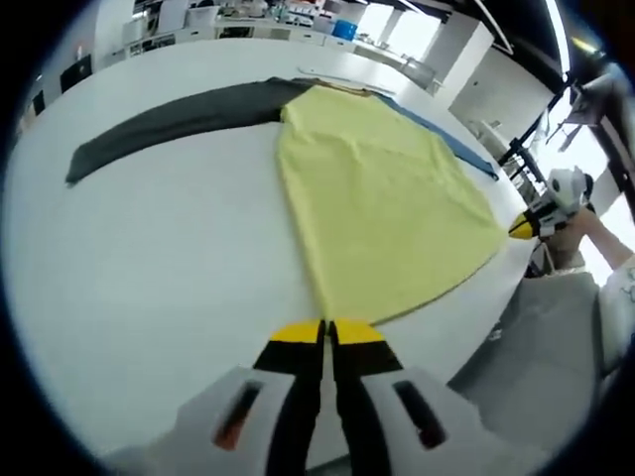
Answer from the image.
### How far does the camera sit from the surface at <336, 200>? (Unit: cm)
18.7 cm

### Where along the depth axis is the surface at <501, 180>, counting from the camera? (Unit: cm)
47.7 cm

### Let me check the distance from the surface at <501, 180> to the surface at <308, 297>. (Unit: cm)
69.9 cm

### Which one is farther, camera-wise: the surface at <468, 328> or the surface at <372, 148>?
the surface at <372, 148>

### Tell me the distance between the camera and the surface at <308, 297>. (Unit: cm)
13.7 cm

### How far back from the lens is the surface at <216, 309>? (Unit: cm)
11.3 cm

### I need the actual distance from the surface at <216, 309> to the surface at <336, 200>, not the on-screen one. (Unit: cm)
13.3 cm

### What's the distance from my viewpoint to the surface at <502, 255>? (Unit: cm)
25.4 cm

